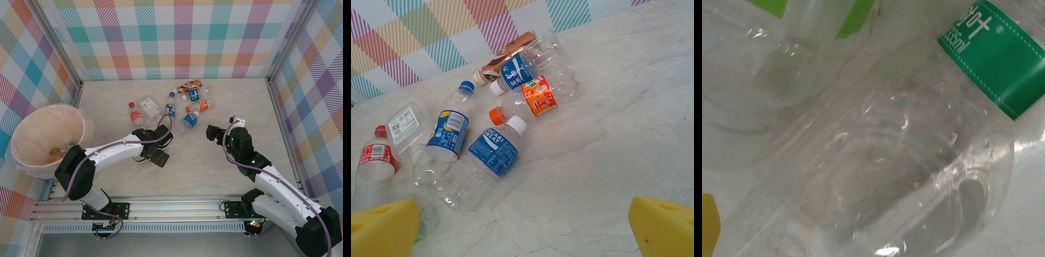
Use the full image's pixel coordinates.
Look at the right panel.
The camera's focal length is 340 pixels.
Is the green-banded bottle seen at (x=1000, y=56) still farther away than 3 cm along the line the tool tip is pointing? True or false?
False.
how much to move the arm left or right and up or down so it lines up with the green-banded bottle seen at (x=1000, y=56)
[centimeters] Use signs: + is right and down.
(3.0, -4.0)
